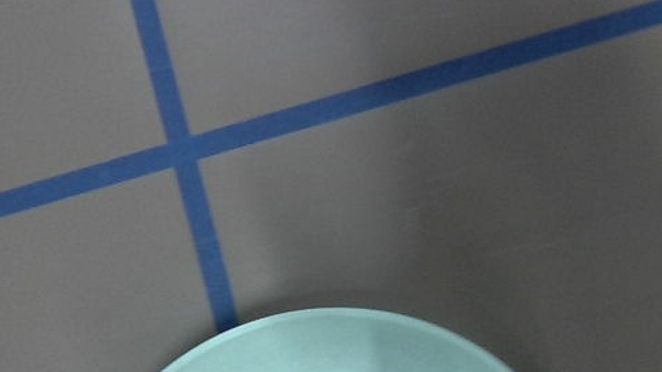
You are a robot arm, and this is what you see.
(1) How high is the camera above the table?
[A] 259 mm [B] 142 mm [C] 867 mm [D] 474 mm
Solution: [A] 259 mm
